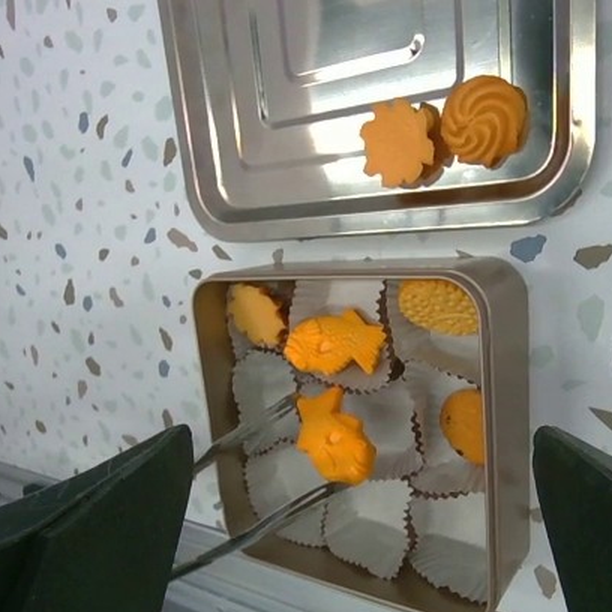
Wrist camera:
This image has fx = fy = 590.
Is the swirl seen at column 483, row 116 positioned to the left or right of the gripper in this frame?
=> Right.
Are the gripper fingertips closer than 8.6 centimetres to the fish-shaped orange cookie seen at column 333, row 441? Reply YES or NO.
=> NO.
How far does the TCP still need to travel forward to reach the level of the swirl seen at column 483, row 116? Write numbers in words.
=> Nineteen centimetres.
